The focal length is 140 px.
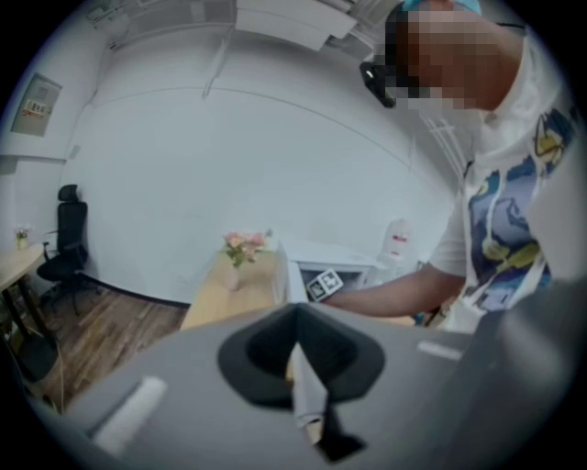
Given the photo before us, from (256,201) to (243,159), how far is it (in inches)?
14.32

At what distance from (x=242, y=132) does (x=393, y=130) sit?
1.932 meters

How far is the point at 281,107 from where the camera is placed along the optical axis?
3.202 ft

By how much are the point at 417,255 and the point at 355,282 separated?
2.691 metres

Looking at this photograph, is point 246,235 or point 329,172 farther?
point 329,172

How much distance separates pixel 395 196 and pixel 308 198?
51.88 inches

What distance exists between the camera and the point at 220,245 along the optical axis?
1.094m

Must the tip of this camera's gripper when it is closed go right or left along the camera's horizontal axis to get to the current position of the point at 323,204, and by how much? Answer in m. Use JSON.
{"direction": "right", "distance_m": 0.267}

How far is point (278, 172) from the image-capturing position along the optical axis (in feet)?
3.627

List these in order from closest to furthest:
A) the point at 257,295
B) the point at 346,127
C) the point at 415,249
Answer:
1. the point at 257,295
2. the point at 346,127
3. the point at 415,249

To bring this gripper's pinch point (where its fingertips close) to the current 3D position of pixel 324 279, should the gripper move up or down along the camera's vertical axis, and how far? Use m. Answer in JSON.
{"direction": "down", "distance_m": 0.084}

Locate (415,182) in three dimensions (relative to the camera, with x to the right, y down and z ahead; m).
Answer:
(1.918, -0.843, 1.713)

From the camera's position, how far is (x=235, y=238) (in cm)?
49.0

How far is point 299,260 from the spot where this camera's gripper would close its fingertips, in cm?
32.4

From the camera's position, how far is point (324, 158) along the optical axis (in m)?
1.198

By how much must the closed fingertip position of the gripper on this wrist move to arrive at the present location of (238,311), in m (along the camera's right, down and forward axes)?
(-0.220, 0.239, 0.356)

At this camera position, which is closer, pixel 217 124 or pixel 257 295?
pixel 257 295

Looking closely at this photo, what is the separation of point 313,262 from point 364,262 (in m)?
0.245

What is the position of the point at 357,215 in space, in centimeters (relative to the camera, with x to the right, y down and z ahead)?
(69.6, -22.0, 145.2)

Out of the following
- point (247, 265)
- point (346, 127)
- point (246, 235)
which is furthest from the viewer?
point (346, 127)

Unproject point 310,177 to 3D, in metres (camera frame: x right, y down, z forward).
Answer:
(0.144, -0.523, 1.201)

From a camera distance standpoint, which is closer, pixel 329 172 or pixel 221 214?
pixel 221 214

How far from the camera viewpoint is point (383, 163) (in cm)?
143.5

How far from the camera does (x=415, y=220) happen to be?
74.58 inches

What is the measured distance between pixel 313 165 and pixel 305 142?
0.733 feet

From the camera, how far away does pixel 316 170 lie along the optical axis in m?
1.203

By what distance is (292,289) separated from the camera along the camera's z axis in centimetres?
27.0
